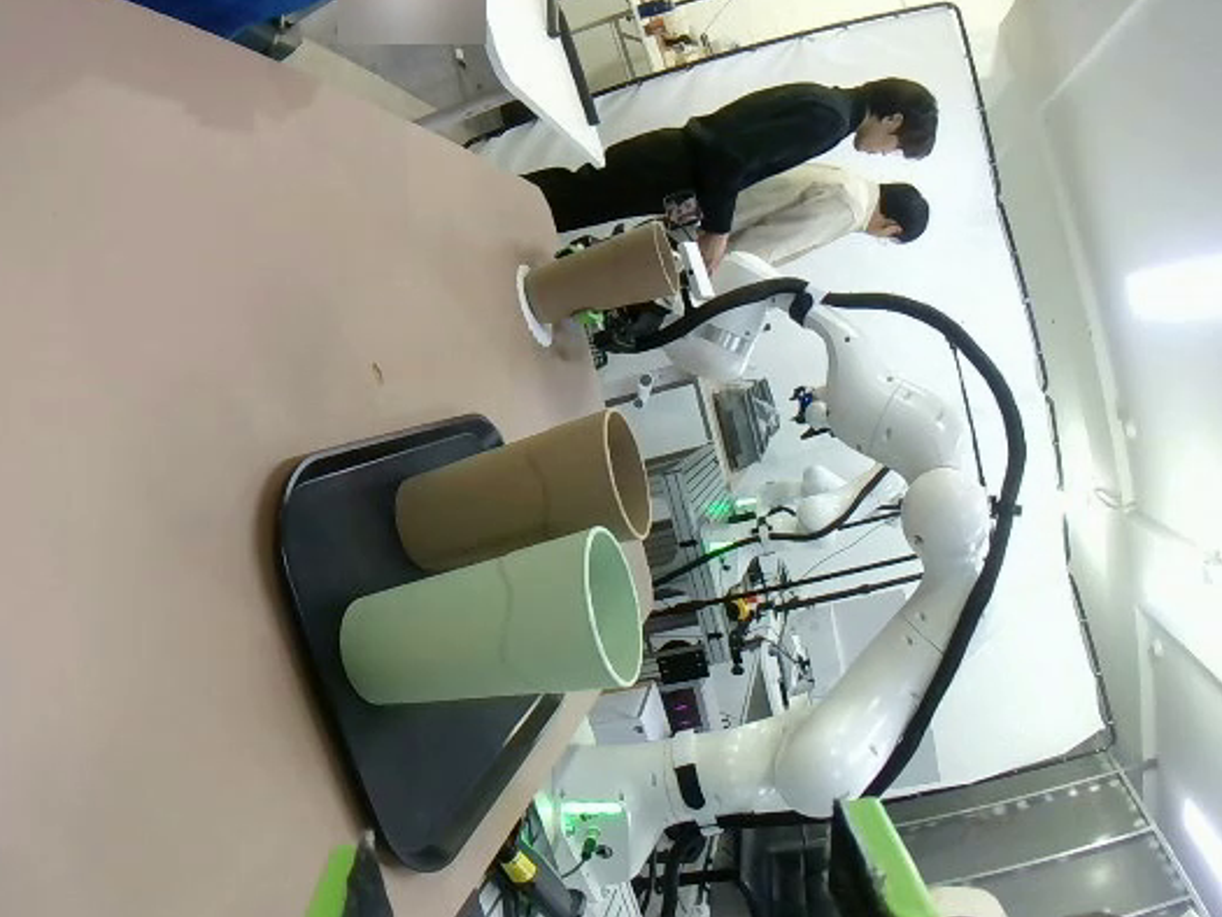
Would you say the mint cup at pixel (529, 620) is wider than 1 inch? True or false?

True

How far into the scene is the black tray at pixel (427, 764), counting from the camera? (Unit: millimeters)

523

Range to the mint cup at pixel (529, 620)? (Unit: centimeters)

40.6

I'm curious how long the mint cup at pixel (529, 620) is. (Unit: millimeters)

165

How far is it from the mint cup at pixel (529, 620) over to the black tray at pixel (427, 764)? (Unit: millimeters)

178

